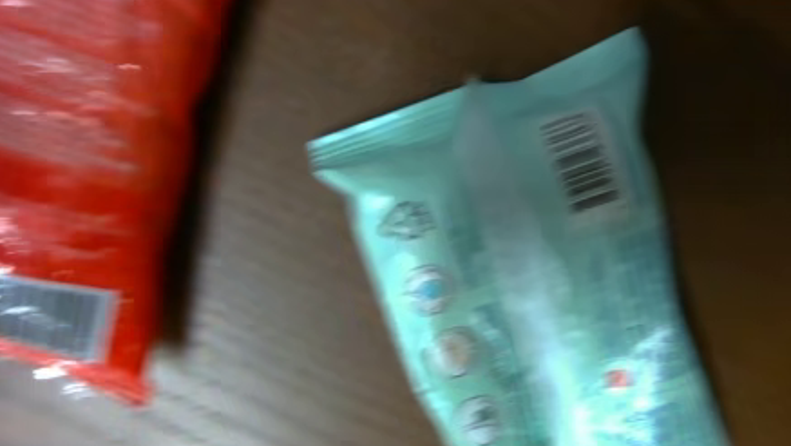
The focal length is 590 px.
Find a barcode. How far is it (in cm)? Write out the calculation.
Location: (571, 133)
Endpoints: (566, 117), (596, 206)
Apparent size = sqrt((596 - 566)**2 + (206 - 117)**2) = 94 px
Real size ~ 2.3 cm
Depth = focal length * real size / apparent size = 590 * 2.3 / 94 = 14.4 cm
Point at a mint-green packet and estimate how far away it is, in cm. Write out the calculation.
Location: (495, 184)
Endpoints: (402, 358), (670, 270)
Apparent size = sqrt((670 - 402)**2 + (358 - 270)**2) = 282 px
Real size ~ 7.2 cm
Depth = focal length * real size / apparent size = 590 * 7.2 / 282 = 15.1 cm
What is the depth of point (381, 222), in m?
0.138
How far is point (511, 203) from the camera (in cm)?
14.2
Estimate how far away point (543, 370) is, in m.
0.154
